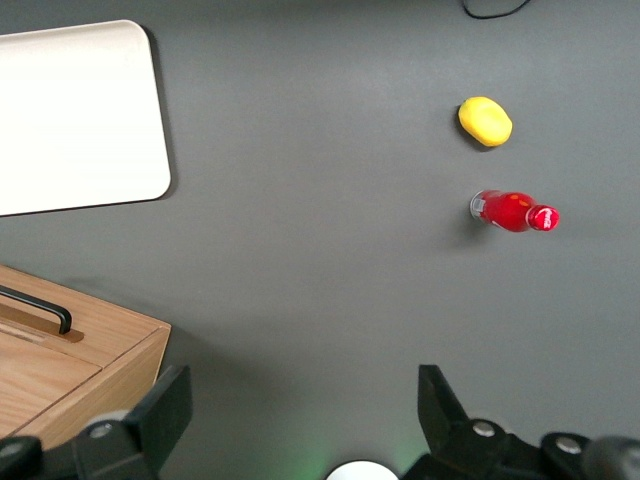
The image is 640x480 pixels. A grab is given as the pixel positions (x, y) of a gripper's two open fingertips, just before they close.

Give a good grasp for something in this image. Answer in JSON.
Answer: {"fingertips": [[522, 236], [532, 194]]}

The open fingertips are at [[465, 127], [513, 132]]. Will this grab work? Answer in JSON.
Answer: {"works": false, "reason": "finger_hits_object"}

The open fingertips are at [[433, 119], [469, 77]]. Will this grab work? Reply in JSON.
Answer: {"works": false, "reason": "misses"}

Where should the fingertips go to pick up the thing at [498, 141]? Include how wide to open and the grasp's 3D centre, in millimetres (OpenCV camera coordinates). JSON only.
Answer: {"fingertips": [[463, 145], [500, 99]], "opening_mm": 84, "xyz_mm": [234, -175, 569]}

